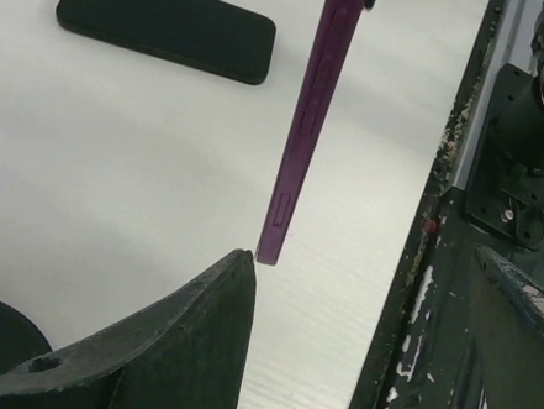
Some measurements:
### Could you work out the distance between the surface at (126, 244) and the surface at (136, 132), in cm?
7.9 cm

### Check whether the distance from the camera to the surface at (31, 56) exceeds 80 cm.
Nope

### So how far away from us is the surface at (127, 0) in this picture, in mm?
408 mm

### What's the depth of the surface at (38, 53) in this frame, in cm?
37.6 cm

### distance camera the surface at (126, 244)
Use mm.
325 mm

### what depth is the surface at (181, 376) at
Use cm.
9.3 cm

